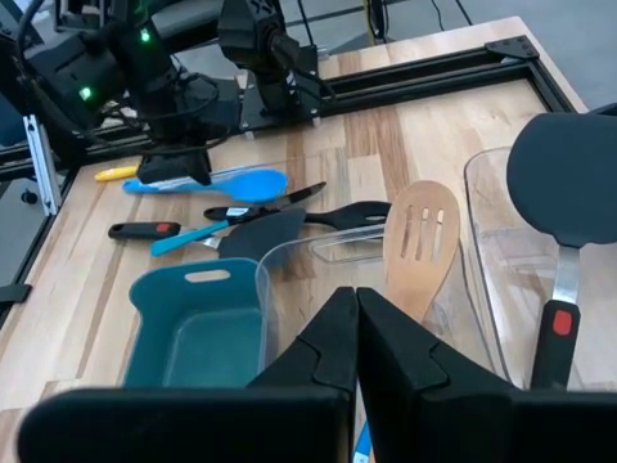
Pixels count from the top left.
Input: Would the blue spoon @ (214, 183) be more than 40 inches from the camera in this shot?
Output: no
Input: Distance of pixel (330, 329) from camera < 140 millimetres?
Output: yes
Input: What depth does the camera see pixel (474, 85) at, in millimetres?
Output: roughly 598 millimetres
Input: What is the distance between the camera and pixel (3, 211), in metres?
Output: roughly 2.056 metres
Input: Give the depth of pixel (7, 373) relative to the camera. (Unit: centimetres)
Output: roughly 47.3 centimetres
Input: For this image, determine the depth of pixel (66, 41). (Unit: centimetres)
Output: roughly 36.0 centimetres
